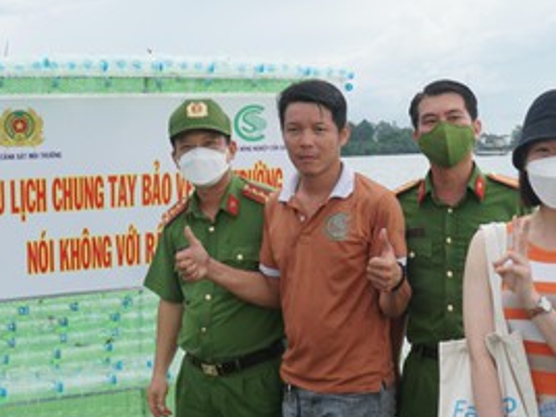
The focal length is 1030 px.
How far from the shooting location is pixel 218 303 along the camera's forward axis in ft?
11.1

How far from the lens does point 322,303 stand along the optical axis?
3057 millimetres

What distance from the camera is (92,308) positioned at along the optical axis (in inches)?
195

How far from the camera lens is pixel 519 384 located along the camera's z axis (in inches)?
87.8

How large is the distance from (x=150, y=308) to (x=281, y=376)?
185 cm

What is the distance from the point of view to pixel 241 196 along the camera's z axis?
349cm

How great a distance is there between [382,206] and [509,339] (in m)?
0.91

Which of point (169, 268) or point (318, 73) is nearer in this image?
point (169, 268)

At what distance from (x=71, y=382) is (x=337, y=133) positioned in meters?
2.22

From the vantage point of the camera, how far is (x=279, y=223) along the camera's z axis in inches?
127

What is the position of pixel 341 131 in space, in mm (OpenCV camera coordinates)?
(195, -235, 3190)

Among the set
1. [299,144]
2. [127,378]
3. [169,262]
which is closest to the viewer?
[299,144]

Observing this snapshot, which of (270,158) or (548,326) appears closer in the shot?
(548,326)

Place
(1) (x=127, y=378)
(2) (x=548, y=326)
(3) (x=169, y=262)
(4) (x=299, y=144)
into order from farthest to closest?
(1) (x=127, y=378)
(3) (x=169, y=262)
(4) (x=299, y=144)
(2) (x=548, y=326)

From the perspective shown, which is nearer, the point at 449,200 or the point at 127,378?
the point at 449,200

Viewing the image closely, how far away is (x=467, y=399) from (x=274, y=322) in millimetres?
1162

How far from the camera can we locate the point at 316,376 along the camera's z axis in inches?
121

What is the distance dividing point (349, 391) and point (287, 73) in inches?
92.2

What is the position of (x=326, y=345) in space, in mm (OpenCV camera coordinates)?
(144, 407, 3065)

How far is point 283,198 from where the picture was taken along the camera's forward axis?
3.23 m

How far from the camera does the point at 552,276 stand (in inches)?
88.9

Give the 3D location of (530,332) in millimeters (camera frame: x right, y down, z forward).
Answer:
(565, 279, 2271)

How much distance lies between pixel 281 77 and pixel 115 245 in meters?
1.12
